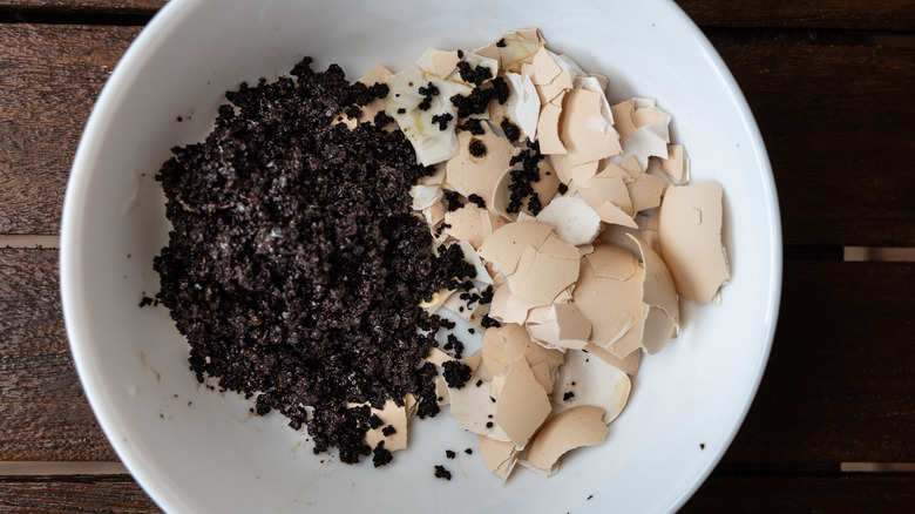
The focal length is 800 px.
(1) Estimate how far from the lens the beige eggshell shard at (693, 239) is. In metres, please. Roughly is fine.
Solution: 0.21
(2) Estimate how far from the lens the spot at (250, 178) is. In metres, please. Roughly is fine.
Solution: 0.21
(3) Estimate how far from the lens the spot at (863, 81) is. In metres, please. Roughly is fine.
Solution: 0.24
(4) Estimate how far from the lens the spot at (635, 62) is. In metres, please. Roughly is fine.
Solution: 0.22
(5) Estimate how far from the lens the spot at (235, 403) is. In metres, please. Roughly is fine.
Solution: 0.23
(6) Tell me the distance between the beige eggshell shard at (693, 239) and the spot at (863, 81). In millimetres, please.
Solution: 84
